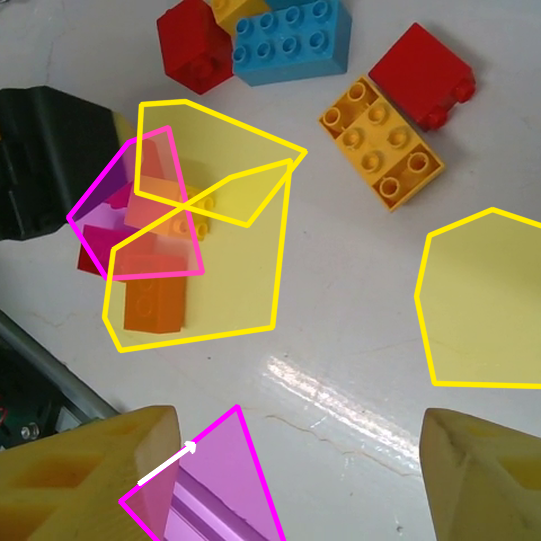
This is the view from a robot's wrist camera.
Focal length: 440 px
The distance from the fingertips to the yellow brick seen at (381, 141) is 153 mm.
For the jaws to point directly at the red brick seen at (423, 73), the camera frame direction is up.
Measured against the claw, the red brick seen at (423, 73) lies right.
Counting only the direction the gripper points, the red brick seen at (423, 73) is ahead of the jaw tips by 154 mm.
